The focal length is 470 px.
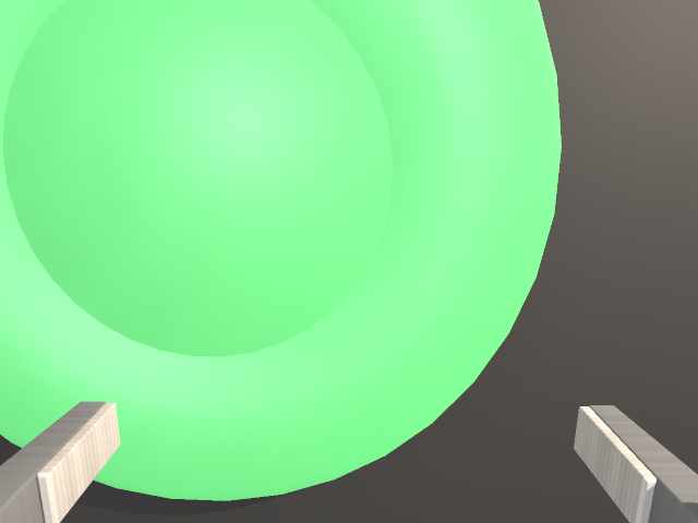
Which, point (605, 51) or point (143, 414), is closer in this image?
point (605, 51)

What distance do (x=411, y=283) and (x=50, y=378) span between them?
0.14 meters

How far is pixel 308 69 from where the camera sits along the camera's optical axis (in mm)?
157

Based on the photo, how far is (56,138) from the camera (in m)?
0.17

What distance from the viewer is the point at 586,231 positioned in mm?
170

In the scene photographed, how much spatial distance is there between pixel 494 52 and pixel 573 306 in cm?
9.6

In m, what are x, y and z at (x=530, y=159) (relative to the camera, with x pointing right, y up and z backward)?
(0.058, 0.032, -0.148)

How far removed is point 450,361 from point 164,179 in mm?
121

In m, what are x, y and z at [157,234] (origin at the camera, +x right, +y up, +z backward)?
(-0.070, 0.010, -0.171)

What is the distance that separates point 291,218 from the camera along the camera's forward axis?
0.17 meters

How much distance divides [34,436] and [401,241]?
6.10 inches

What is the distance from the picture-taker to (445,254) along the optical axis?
0.16 metres

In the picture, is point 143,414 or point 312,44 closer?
point 312,44

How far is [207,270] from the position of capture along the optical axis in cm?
17.3

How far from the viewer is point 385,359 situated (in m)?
0.17

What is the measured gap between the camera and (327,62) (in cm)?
15.7

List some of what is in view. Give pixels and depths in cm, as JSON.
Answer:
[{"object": "plate", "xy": [265, 224], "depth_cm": 16.9}]
